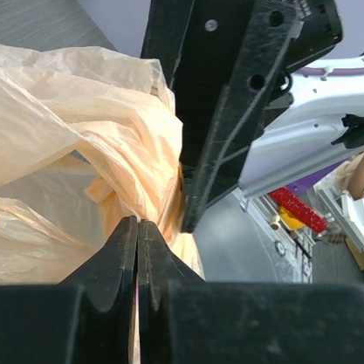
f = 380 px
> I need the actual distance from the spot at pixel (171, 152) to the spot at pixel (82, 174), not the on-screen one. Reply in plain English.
The distance is about 1.6 inches.
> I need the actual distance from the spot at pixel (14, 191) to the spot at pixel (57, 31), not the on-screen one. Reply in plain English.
The distance is about 20.7 inches.
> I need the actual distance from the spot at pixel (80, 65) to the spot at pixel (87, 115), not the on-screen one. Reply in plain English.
The distance is about 1.4 inches.
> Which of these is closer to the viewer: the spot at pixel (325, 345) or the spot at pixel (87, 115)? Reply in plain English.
The spot at pixel (325, 345) is the nearer one.
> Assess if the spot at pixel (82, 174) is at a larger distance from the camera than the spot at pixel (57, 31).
No.
